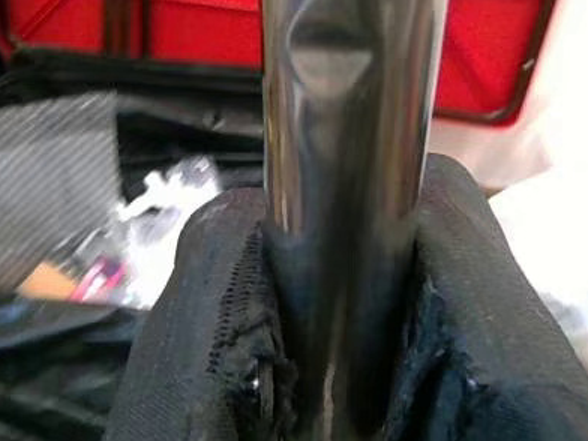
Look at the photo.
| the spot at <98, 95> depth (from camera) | 59.7 centimeters. |
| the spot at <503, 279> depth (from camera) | 6.7 centimeters. |
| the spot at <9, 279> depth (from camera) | 56.2 centimeters. |
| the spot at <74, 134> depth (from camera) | 58.8 centimeters. |
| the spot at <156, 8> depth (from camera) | 93.4 centimeters. |
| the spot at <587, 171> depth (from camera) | 85.5 centimeters. |
